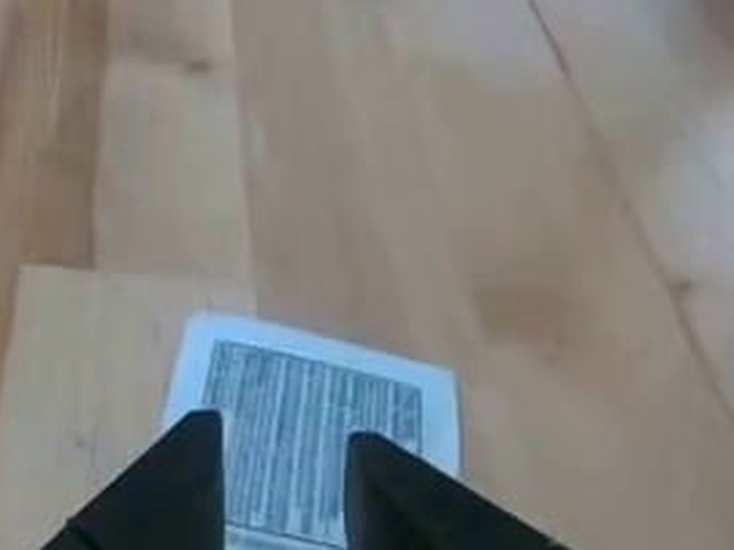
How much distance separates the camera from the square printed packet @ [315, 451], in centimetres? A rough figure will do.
14 cm
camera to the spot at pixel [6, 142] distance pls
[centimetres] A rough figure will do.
18 cm
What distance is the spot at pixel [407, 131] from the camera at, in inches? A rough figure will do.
9 in
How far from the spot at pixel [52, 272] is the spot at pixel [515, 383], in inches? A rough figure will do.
3 in
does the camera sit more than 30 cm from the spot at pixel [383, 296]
No
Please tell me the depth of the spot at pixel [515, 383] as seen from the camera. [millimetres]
167 mm
